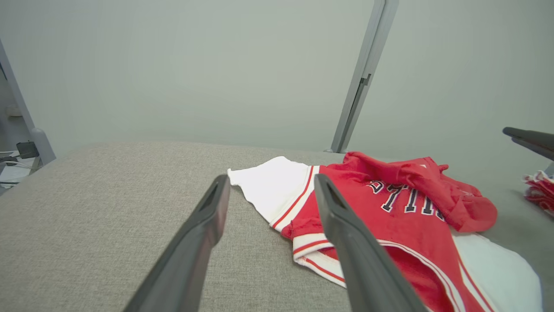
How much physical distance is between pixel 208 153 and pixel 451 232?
36.4 cm

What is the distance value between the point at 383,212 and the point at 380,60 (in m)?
0.530

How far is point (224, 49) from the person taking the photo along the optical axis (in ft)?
1.818

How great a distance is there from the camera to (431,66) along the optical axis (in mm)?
643

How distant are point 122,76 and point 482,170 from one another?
134.7cm

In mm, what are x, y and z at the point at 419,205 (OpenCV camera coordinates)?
(175, 63, 259)

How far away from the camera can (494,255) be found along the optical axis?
0.235 metres

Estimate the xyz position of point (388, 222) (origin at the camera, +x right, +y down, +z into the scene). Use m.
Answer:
(0.133, 0.081, 0.253)

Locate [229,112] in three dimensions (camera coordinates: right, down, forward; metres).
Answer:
(-0.142, -0.124, 0.643)

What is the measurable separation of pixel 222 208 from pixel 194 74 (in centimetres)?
57.9

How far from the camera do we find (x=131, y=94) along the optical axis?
1.901 ft

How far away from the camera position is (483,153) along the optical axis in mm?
832

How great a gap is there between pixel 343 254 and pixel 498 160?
3.950ft

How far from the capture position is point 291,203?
0.266m

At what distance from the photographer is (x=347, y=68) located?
2.038 ft

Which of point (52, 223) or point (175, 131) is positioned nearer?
point (52, 223)

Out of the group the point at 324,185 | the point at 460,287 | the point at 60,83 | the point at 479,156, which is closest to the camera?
the point at 324,185

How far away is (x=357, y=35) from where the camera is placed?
57.8 centimetres

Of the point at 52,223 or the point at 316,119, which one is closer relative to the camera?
the point at 52,223

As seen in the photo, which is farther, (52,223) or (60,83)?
(60,83)

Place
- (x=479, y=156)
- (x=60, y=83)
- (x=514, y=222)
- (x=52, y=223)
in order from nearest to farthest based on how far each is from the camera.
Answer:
1. (x=52, y=223)
2. (x=514, y=222)
3. (x=60, y=83)
4. (x=479, y=156)

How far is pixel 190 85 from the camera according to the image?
23.17 inches

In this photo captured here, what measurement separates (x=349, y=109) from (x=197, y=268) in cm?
70.4
